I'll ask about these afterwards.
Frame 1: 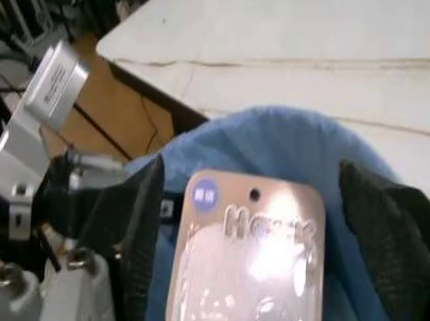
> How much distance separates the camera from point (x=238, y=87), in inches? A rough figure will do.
16
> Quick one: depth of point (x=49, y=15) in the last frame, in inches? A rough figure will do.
101
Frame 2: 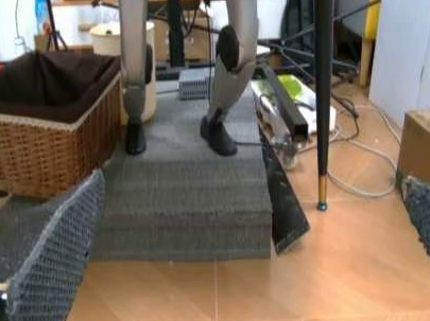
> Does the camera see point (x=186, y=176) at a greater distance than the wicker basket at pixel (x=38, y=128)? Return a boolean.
True
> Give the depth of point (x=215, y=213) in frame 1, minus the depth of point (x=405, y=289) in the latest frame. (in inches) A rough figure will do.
-22
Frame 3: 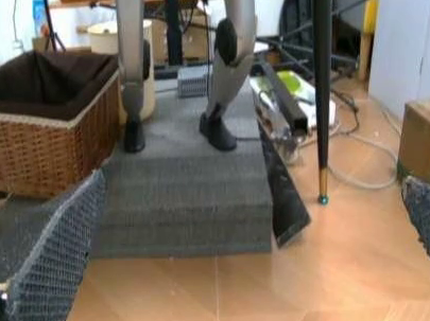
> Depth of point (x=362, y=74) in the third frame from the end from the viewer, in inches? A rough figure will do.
14
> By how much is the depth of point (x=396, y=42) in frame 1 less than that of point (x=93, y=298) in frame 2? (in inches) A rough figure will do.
18
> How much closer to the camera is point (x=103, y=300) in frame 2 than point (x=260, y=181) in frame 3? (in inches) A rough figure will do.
5
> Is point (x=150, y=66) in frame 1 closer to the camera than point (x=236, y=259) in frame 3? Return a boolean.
True
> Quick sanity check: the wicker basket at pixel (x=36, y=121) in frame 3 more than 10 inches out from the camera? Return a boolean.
True
